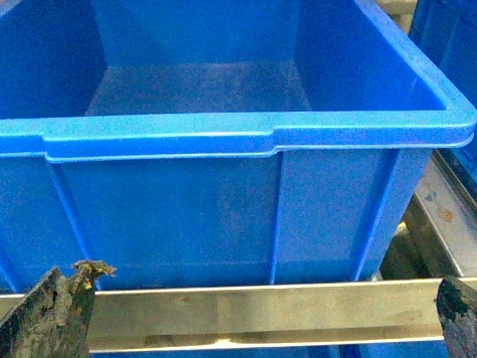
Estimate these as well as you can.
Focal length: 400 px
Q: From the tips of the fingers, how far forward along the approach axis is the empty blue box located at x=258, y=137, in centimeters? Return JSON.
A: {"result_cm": 11.7}
